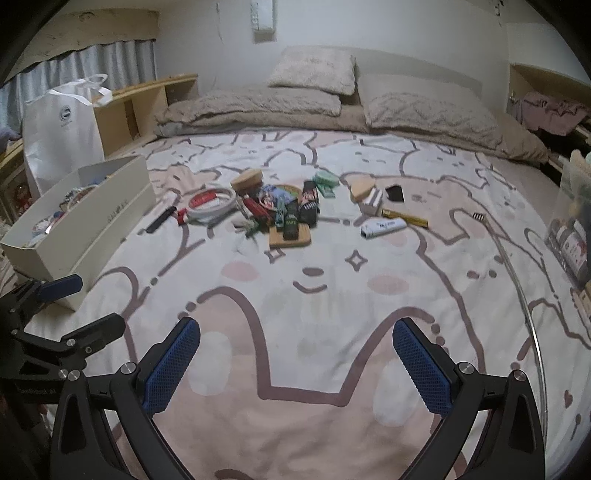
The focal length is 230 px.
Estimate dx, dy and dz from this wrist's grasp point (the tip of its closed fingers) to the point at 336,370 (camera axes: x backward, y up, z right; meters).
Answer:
(-0.044, -0.062, 0.032)

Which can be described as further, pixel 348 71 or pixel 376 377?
pixel 348 71

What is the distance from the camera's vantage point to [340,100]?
85.1 cm

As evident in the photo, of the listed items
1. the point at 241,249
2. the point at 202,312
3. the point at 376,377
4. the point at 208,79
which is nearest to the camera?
the point at 376,377

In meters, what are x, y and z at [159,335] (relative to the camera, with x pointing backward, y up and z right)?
(-0.197, -0.085, -0.145)

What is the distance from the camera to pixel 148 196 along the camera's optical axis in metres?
0.404

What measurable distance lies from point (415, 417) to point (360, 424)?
4.8 cm

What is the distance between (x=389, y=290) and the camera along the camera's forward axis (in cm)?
23.4

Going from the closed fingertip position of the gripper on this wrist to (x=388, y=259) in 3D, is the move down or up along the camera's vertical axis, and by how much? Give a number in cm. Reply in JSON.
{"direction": "up", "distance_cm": 3.0}

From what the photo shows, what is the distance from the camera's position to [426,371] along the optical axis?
69 mm

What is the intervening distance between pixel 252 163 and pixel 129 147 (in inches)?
30.52

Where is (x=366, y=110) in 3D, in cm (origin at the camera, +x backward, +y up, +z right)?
(-76.1, 58.3, 28.2)

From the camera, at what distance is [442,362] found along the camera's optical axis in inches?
2.59

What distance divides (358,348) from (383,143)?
651 millimetres

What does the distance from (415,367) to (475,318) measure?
0.612 feet

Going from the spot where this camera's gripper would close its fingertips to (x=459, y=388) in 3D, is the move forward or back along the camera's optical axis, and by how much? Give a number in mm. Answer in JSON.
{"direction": "back", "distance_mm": 77}

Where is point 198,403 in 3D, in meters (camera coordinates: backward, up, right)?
(-0.147, -0.125, -0.083)

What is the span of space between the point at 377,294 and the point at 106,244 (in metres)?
0.415

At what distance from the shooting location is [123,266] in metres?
0.278

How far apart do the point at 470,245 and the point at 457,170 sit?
37.5 cm

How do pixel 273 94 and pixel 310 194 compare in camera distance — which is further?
pixel 273 94

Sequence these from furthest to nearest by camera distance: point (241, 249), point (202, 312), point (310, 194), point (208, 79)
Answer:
point (208, 79) → point (310, 194) → point (241, 249) → point (202, 312)

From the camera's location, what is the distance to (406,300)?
22.2 centimetres

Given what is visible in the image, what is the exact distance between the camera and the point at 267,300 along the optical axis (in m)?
0.233

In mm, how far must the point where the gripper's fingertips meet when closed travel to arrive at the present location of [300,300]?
103

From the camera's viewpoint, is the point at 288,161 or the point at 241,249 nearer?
the point at 241,249

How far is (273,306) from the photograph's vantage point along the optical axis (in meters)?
0.226
